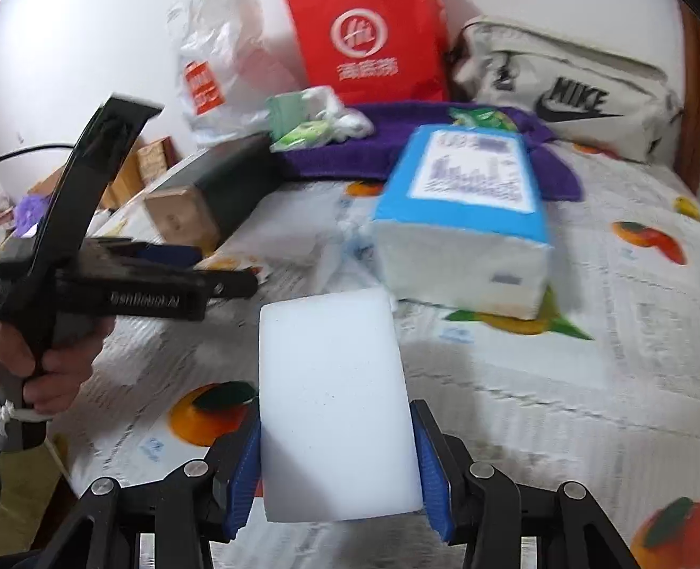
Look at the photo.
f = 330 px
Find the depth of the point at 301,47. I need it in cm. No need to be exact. 45
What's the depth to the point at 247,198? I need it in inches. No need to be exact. 12
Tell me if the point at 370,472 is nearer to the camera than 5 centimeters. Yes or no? No.
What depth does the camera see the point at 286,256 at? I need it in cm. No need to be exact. 24
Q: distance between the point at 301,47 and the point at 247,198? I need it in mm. 363
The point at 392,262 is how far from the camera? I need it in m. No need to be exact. 0.17
